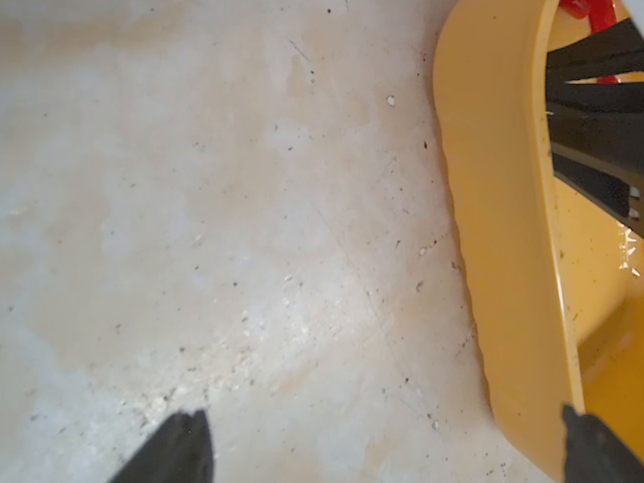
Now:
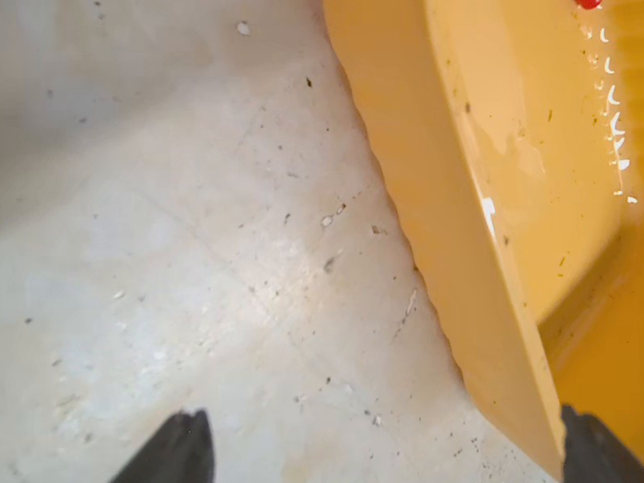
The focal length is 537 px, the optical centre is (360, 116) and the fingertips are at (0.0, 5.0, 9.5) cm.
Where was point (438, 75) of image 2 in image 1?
[531, 127]
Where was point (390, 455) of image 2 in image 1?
[440, 458]
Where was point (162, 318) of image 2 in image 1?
[311, 302]
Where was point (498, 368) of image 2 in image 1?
[531, 382]
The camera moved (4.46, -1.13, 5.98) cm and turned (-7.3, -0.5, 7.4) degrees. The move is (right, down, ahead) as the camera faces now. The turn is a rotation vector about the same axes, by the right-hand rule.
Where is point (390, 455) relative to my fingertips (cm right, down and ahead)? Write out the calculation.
Match in image 1: (440, 458)
Lens distortion: small
Without the rotation = (440, 458) rotated by (7.3, 0.5, -7.4) degrees = (476, 357)
Parallax in y = 357 − 455 = -98 px
Pixels from centre = 357 − 116 = 241 px
Depth = (focal length × move down − pixels from centre × move ahead) / parallax = (537 × (-1.13) − 241 × 5.98) / (-98) = (-606.81 − 1441.18) / (-98) = -2047.99 / (-98) = 20.9 cm
Right of the camera ≈ 1.1 cm
Down from the camera ≈ 12.3 cm
Offset = (right, down, depth) − fingertips = (1.1, 12.3, 20.9) − (0.0, 5.0, 9.5) = (1.1, 7.3, 11.4) cm
Would the fingertips close on that exact spot? no
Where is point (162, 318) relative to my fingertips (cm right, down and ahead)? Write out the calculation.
Match in image 1: (311, 302)
Lens distortion: small
Without the rotation = (311, 302) rotated by (7.3, 0.5, -7.4) degrees = (337, 233)
Parallax in x = 337 − 162 = 175 px
Pixels from centre = 337 − 360 = -23 px
Depth = (focal length × move right − pixels from centre × move ahead) / parallax = (537 × 4.46 − (-23) × 5.98) / 175 = (2395.02 − (-137.54)) / 175 = 2532.56 / 175 = 14.5 cm
Right of the camera ≈ -5.4 cm
Down from the camera ≈ 5.1 cm
Offset = (right, down, depth) − fingertips = (-5.4, 5.1, 14.5) − (0.0, 5.0, 9.5) = (-5.4, 0.1, 5.0) cm
Would the fingertips close on that exact spot? no
